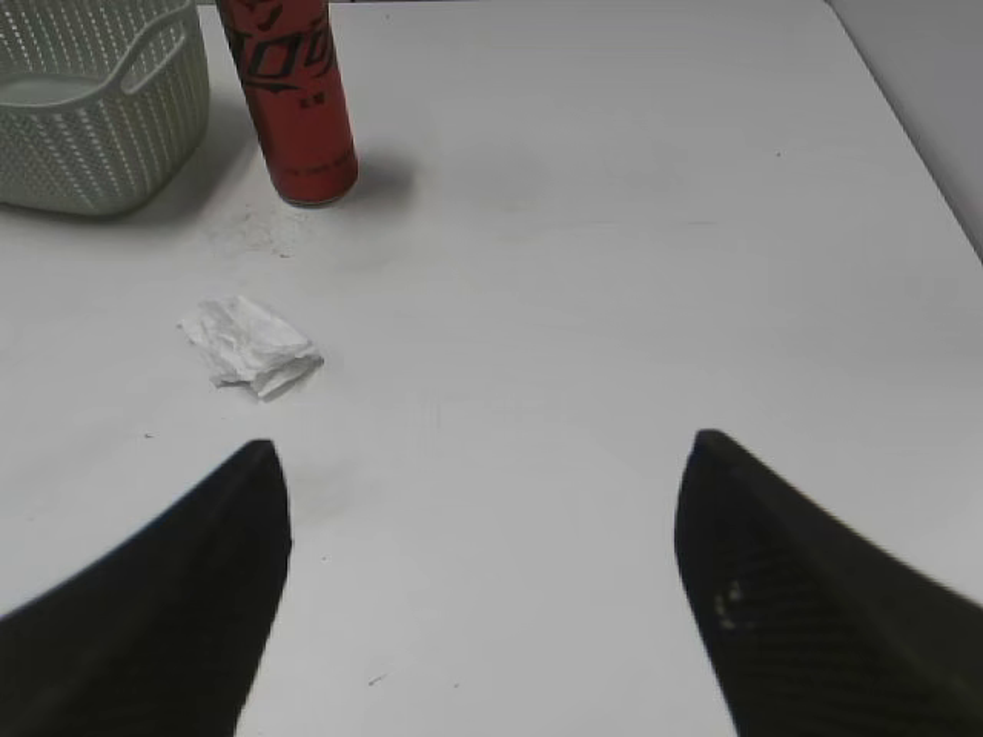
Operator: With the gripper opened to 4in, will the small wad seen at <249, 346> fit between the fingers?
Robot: yes
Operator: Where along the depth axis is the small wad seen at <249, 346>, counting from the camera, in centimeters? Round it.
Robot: I'd say 38cm.
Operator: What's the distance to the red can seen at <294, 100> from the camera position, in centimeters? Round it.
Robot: I'd estimate 40cm.
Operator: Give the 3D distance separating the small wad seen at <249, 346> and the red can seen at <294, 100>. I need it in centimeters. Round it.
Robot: The distance is about 13cm.
